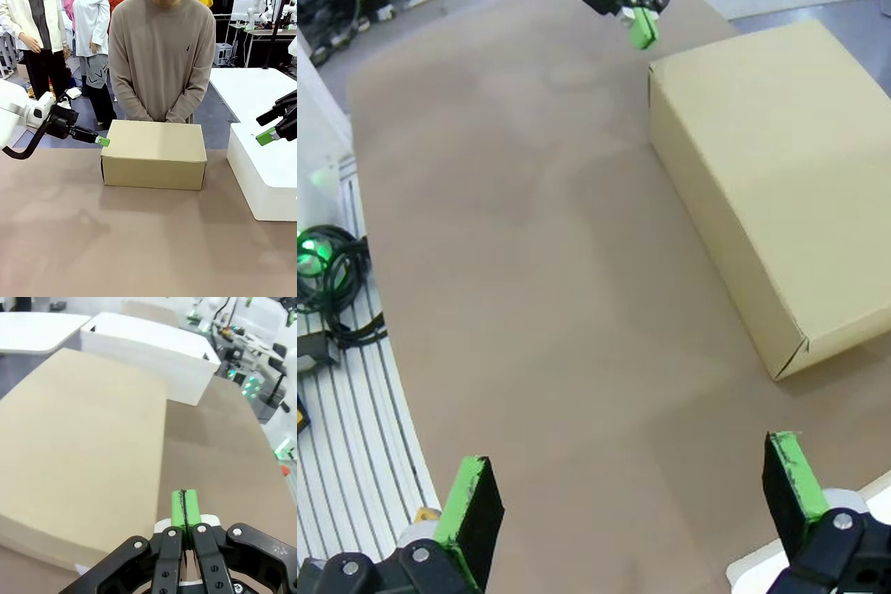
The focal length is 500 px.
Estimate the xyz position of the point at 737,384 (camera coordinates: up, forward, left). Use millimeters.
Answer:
(-84, 465, -137)

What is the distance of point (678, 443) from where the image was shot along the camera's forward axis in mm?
450

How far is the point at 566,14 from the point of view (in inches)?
29.39

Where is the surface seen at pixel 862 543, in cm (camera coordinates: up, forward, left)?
(-5.1, 8.5, -5.5)

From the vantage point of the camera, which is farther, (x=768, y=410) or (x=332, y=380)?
(x=332, y=380)

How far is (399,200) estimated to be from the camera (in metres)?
0.620

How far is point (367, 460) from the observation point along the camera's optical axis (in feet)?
2.035

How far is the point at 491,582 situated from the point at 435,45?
794 millimetres

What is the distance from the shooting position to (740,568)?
366 millimetres

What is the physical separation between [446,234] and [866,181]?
46.0 centimetres

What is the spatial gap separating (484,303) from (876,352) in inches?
16.46

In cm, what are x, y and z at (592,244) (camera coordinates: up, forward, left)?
(5.8, 55.2, 0.2)

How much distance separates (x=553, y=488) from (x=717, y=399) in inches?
6.97

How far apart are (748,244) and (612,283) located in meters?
0.168

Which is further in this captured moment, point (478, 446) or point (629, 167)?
point (629, 167)

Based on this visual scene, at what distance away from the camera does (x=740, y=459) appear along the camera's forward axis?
0.435 meters

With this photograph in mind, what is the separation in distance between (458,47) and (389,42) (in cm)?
209.5

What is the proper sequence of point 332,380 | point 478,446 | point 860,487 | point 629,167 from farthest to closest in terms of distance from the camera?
1. point 332,380
2. point 629,167
3. point 478,446
4. point 860,487

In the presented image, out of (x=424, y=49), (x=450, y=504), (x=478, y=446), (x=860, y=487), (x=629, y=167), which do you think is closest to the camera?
(x=450, y=504)

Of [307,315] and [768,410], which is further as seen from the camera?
[307,315]

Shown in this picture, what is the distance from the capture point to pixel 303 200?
0.716 metres

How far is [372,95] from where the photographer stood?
0.728 meters

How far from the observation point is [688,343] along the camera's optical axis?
0.490 meters
